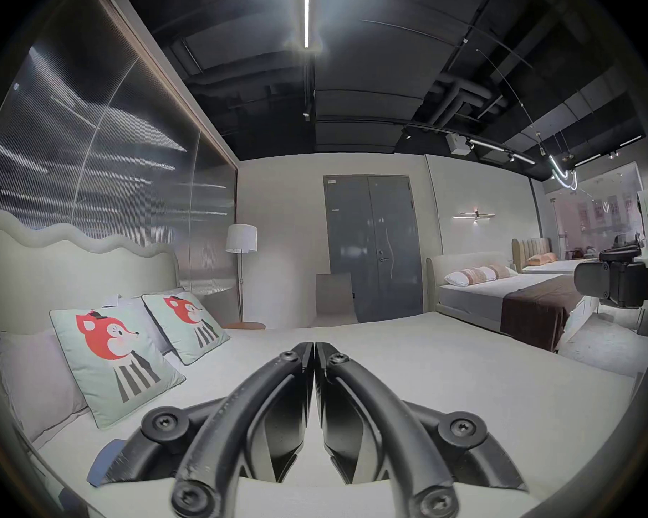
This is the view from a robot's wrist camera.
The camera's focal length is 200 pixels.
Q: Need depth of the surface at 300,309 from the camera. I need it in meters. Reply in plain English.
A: The surface at 300,309 is at a depth of 2.829 meters.
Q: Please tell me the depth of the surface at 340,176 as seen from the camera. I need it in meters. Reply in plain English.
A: The surface at 340,176 lies at roughly 3.010 meters from the camera.
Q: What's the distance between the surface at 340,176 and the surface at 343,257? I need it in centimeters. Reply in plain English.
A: The distance of the surface at 340,176 from the surface at 343,257 is about 127.3 centimeters.
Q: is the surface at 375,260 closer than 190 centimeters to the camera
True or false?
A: False
